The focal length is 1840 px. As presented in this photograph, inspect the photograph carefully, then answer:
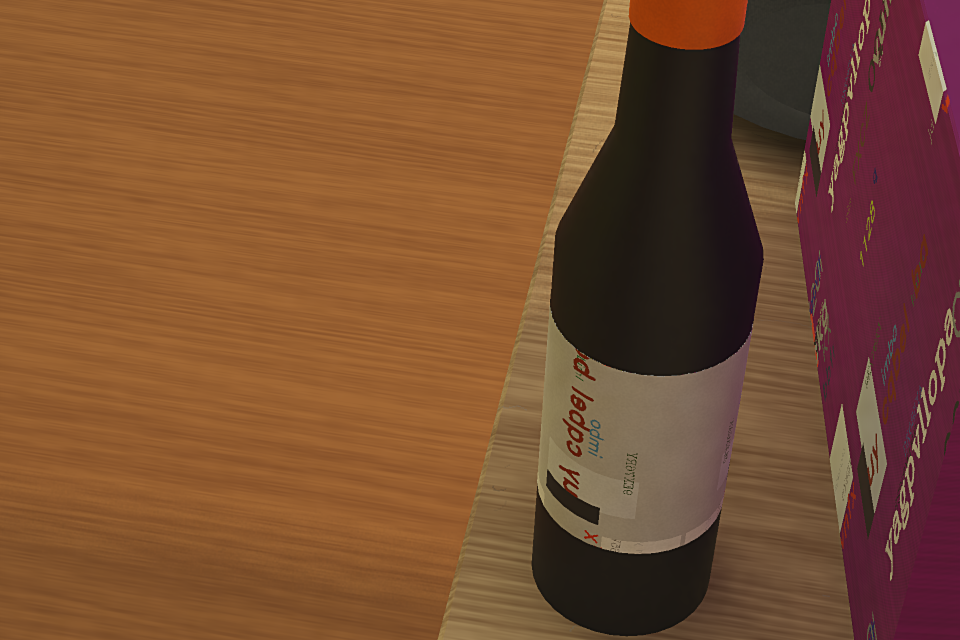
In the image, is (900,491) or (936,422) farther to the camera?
(900,491)

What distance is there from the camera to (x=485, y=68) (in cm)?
211.1

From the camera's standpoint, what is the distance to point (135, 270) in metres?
1.821

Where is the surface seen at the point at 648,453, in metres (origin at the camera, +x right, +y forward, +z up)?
(0.049, 0.540, -0.039)

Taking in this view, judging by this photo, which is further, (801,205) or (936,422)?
(801,205)

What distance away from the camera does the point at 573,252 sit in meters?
0.514

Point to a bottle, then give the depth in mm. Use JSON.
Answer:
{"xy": [649, 335], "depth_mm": 510}

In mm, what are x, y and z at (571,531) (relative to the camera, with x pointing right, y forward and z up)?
(29, 573, -66)

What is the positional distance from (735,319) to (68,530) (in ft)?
3.739

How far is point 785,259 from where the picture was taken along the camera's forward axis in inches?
29.28

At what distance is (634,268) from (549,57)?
1658 mm

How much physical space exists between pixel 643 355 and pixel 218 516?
1.108 metres

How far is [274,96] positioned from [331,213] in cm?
22.4

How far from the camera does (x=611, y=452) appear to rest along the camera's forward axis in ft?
1.779

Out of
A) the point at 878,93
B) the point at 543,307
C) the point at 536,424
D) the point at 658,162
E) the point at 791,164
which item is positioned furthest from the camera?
the point at 791,164

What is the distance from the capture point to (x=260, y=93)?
206.0 cm

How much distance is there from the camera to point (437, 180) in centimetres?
194.8

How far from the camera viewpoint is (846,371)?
0.634m
